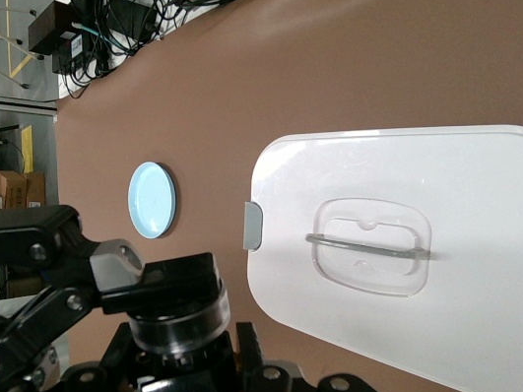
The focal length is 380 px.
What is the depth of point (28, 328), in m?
0.122
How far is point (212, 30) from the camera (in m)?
0.771
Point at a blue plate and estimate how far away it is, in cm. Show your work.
Pixel: (152, 188)
Edges: (152, 163), (152, 237)
Apparent size = 237 - 163 = 74 px
Actual size ~ 18.0 cm
Depth = focal length * actual size / apparent size = 380 * 18.0 / 74 = 92.4 cm
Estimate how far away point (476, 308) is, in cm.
32.7
